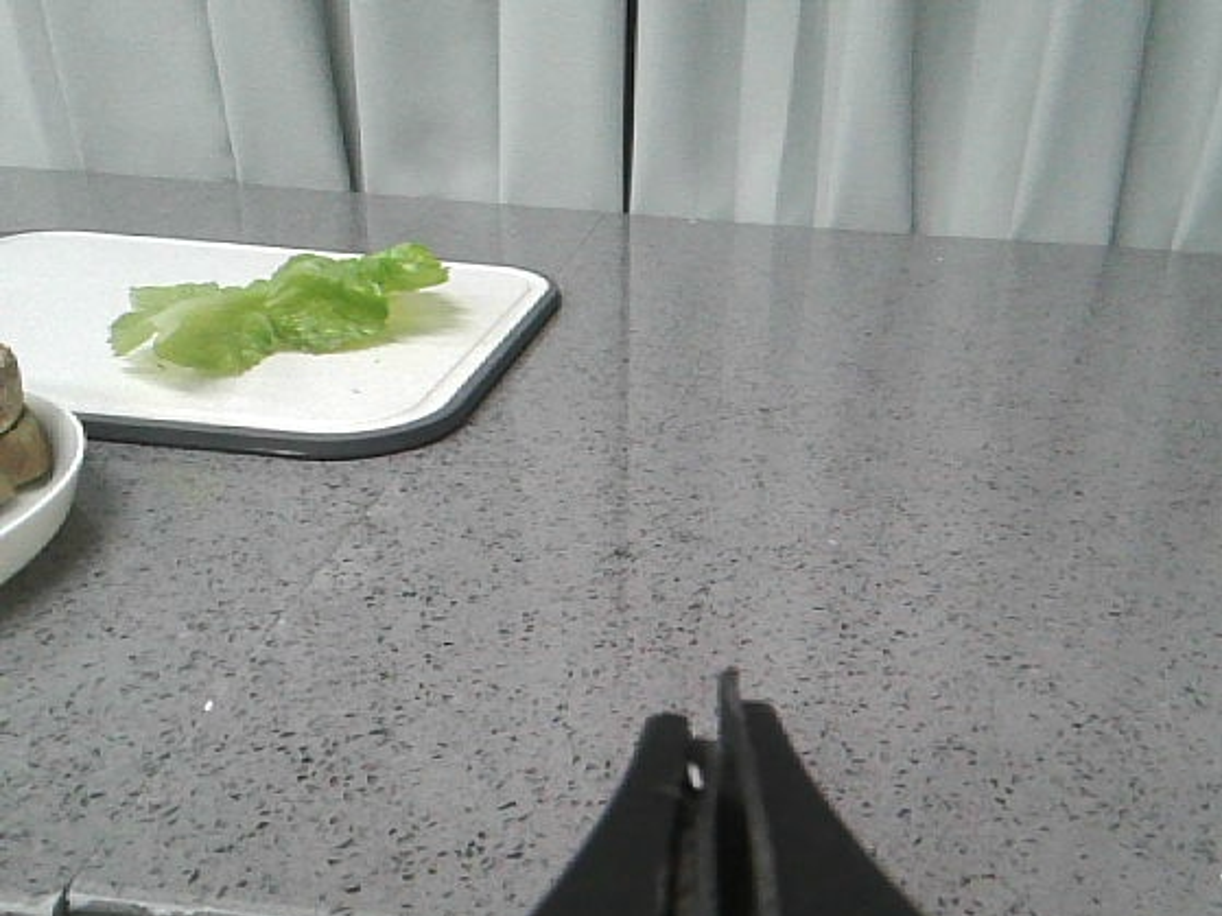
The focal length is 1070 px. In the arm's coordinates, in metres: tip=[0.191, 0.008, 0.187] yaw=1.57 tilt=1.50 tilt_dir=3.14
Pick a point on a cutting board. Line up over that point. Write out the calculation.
Cutting board: at (394, 383)
Spot straight below the gripper: below the picture
Error right in the picture ~ -0.122 m
Error up in the picture ~ 0.309 m
Picture right, in the arm's axes = (cos(yaw), sin(yaw)) = (cos(1.57), sin(1.57)) = (0.001, 1.000)
Picture up, in the arm's axes = (-sin(yaw), cos(yaw)) = (-1.000, 0.001)
Move = error right * picture right + error up * picture up = -0.122 * (0.001, 1.000) + 0.309 * (-1.000, 0.001) = (-0.309, -0.122) m
Target = tip + move = (0.191, 0.008) + (-0.309, -0.122) = (-0.118, -0.114) m
Length of the move = sqrt((-0.309)**2 + (-0.122)**2) = 0.332 m
Lined up already (within 0.02 m)? 0.332 >= 0.02, so no
